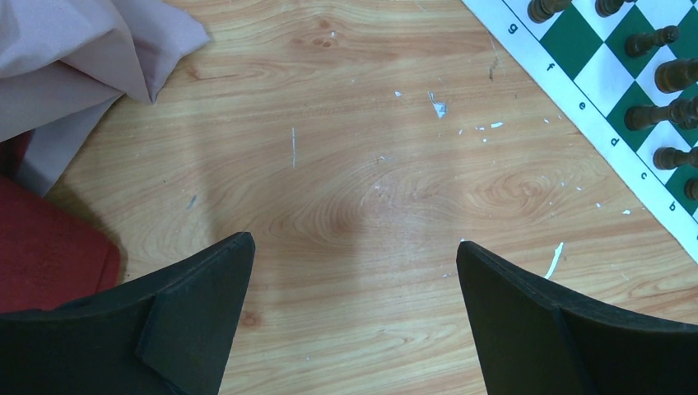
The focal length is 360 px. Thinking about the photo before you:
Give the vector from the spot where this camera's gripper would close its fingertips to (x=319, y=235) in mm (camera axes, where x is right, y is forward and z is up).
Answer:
(-21, 66, -3)

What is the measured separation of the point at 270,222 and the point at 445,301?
0.126 metres

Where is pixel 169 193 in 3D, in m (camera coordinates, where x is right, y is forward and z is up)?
(-0.103, 0.195, 0.004)

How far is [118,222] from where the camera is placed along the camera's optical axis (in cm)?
19.1

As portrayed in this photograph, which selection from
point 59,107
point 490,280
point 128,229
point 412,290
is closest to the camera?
point 490,280

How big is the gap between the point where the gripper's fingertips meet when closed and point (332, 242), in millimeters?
69

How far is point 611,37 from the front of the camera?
0.247 meters

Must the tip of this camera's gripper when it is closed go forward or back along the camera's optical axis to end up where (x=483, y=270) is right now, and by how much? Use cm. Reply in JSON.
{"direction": "back", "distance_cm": 3.1}

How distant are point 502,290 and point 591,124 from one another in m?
0.207

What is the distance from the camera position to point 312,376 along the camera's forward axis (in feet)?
0.722

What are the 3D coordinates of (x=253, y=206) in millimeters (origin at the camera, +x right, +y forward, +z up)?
(-59, 206, -3)

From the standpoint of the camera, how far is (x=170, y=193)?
19.6cm

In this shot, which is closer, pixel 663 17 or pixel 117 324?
pixel 117 324

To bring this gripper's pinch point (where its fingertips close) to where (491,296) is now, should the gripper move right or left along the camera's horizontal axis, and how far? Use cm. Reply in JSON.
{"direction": "right", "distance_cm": 4.3}

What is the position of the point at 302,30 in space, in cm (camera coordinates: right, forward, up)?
(-3.0, 20.4, 9.8)

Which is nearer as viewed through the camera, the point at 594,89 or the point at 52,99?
the point at 52,99

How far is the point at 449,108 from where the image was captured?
226 millimetres

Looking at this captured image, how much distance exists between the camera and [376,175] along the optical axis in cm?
22.0

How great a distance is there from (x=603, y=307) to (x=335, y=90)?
172 mm

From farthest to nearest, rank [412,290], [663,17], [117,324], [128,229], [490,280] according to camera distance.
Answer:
[663,17], [412,290], [128,229], [490,280], [117,324]

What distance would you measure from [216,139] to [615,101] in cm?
27.2

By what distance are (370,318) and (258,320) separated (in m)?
0.069

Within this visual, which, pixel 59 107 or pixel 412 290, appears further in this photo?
pixel 412 290

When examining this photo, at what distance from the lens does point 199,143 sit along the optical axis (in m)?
0.197

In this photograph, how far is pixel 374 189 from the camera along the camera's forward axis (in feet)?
0.722

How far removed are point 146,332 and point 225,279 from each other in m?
0.044

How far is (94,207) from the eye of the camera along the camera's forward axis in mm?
188
